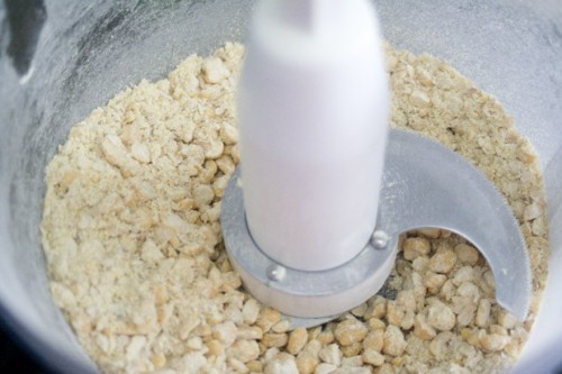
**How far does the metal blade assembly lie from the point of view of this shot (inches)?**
17.4 inches

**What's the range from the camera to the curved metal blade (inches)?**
17.3 inches

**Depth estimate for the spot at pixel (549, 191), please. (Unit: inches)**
18.0 inches

